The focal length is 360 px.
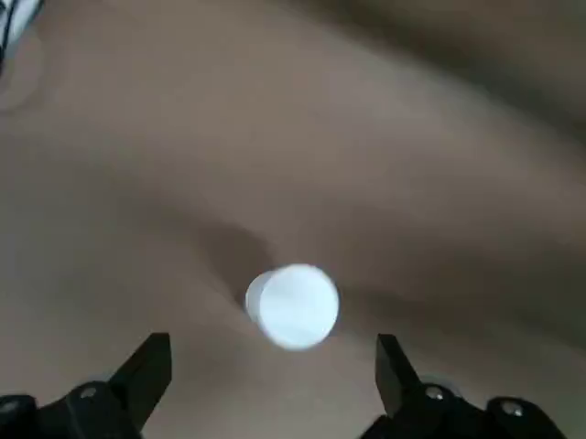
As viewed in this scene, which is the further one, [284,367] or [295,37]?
[295,37]

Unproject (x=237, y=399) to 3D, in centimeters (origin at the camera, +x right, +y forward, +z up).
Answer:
(-6.4, 39.7, -19.6)

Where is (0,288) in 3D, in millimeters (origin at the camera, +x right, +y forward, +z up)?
(-308, 369, -67)

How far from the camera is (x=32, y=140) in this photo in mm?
406

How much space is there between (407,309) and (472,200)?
194 mm

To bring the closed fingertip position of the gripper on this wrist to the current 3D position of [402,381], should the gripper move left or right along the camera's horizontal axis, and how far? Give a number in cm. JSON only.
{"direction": "right", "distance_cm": 4.1}

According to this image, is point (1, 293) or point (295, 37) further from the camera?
point (295, 37)

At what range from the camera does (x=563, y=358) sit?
49.8 cm

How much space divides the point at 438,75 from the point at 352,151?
0.206 m

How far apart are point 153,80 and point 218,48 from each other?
3.95 inches

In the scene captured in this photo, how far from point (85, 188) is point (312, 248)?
0.277m

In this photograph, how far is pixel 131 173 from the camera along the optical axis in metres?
0.422

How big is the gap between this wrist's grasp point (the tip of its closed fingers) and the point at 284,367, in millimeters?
284

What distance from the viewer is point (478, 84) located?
0.569 meters

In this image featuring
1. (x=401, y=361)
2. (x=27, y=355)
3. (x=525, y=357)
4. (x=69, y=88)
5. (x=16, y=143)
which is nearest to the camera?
(x=401, y=361)

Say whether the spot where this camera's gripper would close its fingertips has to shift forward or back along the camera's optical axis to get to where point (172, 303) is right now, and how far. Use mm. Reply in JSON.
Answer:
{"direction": "forward", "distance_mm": 247}

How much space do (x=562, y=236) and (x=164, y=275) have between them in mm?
580

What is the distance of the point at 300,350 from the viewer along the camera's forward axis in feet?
1.386

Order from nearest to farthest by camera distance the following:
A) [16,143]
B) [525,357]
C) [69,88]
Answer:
[16,143]
[69,88]
[525,357]

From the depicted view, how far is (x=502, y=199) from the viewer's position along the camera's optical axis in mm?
532

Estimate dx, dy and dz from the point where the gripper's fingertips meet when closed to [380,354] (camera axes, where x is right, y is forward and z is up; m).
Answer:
(0.041, -0.021, 0.001)

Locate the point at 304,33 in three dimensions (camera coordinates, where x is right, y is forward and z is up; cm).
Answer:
(1.4, 51.7, 28.0)

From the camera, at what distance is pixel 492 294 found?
49.5 centimetres

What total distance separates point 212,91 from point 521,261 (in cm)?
49.9

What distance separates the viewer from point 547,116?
1.928 ft

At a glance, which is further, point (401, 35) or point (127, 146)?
point (401, 35)

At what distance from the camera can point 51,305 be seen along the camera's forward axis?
376 mm
